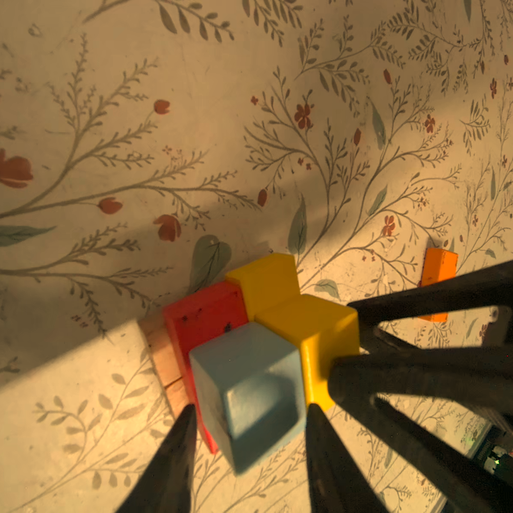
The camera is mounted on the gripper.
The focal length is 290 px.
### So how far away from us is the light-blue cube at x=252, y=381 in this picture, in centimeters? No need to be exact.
Approximately 9 cm

